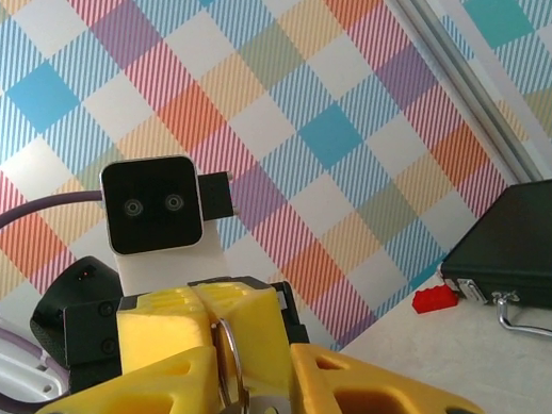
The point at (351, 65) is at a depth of 753 millimetres.
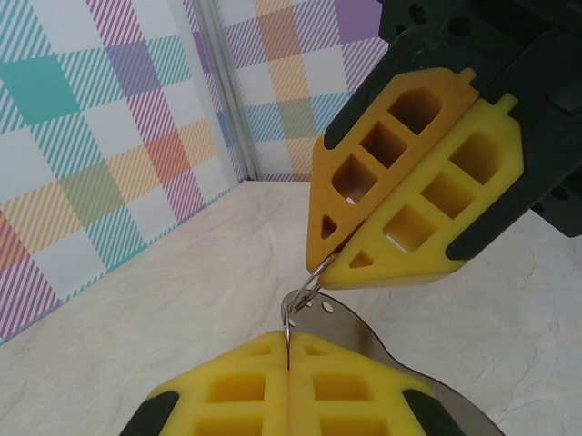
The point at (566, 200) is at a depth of 116 millimetres.
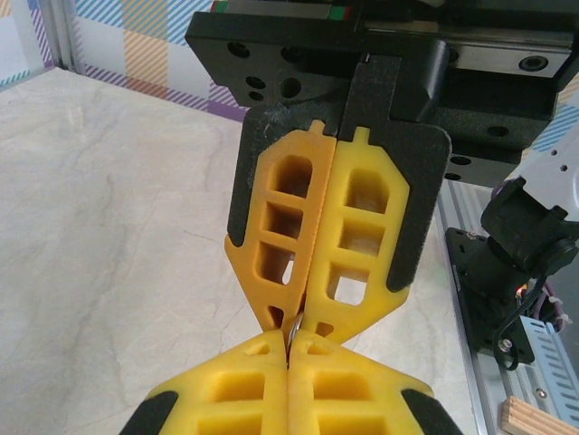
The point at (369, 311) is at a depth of 88 millimetres.
